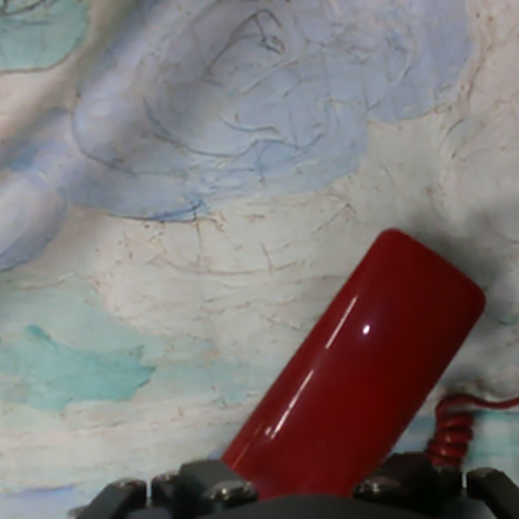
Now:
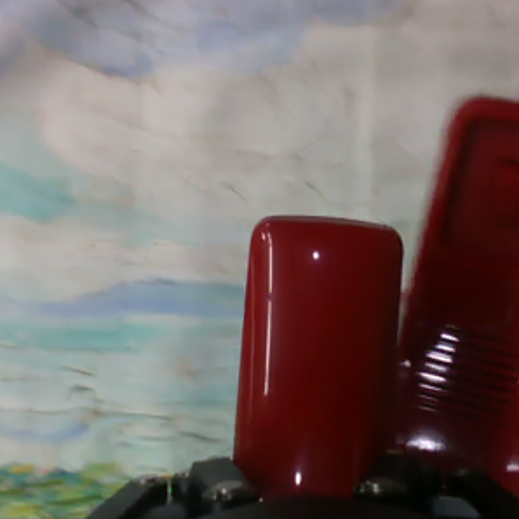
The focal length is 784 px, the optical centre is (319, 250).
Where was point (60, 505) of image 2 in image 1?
out of view
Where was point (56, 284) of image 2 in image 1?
[151, 466]
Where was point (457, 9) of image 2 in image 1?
out of view
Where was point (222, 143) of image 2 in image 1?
[301, 271]
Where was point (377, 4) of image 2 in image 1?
[438, 86]
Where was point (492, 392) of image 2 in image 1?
out of view
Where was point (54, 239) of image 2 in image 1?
[138, 417]
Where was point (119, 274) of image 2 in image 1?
[218, 438]
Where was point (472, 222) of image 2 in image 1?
out of view
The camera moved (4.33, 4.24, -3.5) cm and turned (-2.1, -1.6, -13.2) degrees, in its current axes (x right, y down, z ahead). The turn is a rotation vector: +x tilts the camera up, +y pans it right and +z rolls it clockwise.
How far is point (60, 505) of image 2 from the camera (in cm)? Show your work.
Match in image 1: out of view, so can't triangulate
Depth by eye: about 36.6 cm
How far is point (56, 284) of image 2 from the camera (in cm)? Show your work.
Match in image 1: (151, 466)
Lens distortion: small
Corrected for the turn = (151, 466) rotated by (2.1, 1.6, 13.2) degrees = (134, 394)
Disparity in y = 394 - 284 = 110 px
Pixels from centre = 394 - 250 = 144 px
Depth = (focal length * move down - pixels from centre * move ahead) / disparity = (784 * 4.24 - 144 * (-3.5)) / 110 = (3324.16 - (-504)) / 110 = 3828.16 / 110 = 34.8 cm
